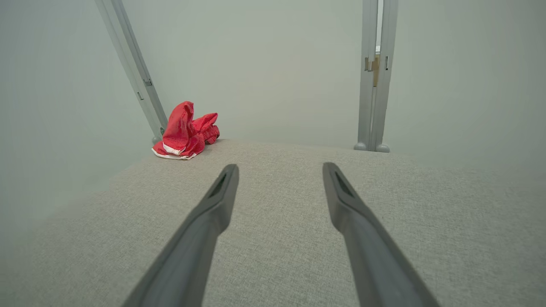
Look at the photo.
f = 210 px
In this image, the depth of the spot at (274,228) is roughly 26.1 centimeters.
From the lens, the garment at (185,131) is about 47.4 centimeters away.
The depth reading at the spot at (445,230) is 22.3 centimeters.
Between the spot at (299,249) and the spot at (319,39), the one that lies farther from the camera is the spot at (319,39).
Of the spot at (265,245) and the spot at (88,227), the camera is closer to the spot at (265,245).
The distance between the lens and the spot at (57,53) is 68.8 centimeters.
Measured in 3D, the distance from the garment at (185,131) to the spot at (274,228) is 32.4 centimeters.
